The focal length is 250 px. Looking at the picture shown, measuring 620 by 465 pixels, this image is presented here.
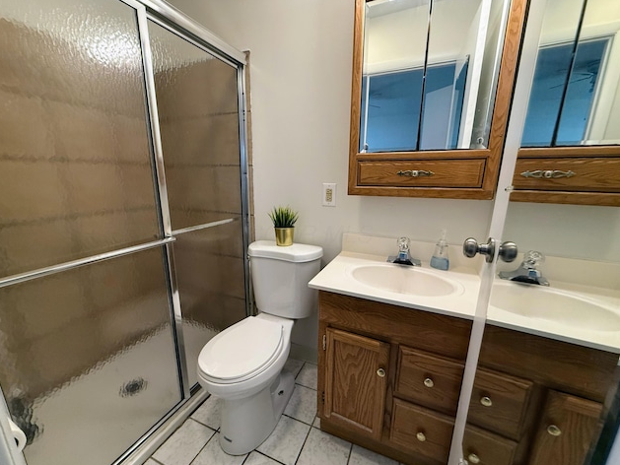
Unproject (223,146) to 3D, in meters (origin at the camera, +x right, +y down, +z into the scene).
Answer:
(-0.51, -0.50, 1.45)

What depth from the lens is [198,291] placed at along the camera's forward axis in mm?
1396

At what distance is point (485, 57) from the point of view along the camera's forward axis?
3.28 feet

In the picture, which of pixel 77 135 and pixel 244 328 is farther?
pixel 244 328

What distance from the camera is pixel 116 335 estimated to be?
1038 millimetres

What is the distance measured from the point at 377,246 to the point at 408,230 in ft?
0.59

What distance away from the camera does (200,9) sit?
1.50m

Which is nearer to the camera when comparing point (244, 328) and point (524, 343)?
point (524, 343)

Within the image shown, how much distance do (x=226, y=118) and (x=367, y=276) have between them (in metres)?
1.19

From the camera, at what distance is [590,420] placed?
461 millimetres

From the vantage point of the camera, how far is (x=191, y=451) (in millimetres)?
1136

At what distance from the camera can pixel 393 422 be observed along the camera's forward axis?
3.29ft

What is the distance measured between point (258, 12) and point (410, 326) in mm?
1735

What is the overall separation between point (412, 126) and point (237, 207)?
109 centimetres

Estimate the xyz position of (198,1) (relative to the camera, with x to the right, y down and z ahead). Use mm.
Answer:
(-664, -1378, 1488)

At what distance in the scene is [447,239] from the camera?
1193 mm

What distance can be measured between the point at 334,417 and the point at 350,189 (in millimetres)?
1052

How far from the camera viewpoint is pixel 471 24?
103 cm

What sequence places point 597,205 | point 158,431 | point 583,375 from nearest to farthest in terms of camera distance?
1. point 583,375
2. point 597,205
3. point 158,431

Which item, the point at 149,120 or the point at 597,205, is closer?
the point at 597,205

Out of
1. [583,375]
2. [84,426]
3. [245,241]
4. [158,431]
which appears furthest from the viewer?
[245,241]

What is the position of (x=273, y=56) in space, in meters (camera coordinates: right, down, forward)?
(-0.20, -0.97, 1.38)

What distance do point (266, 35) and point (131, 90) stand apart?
2.64 feet
